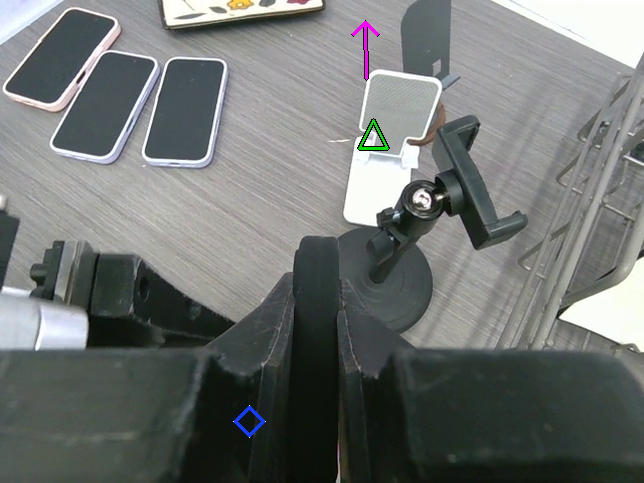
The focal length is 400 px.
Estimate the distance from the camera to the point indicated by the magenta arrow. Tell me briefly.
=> Looks like 20.6 inches.
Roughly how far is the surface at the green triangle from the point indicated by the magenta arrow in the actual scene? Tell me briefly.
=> Straight line: 9.2 inches.
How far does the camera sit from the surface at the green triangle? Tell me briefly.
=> Somewhere near 15.2 inches.
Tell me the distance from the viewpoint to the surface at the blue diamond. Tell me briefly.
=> Roughly 2.2 inches from the viewpoint.
